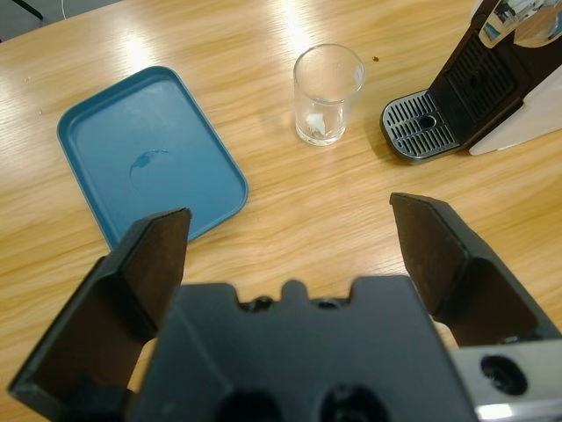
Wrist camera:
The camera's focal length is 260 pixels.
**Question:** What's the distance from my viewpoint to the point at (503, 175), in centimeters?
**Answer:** 32.4 cm

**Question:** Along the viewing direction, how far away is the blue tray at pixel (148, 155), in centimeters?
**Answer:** 32.8 cm

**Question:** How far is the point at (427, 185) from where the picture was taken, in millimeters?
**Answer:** 321 mm

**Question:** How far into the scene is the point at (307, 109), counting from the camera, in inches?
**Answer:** 10.7 in

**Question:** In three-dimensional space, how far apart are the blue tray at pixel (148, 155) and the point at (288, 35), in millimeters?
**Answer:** 259 mm

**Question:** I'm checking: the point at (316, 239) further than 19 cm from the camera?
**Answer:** Yes

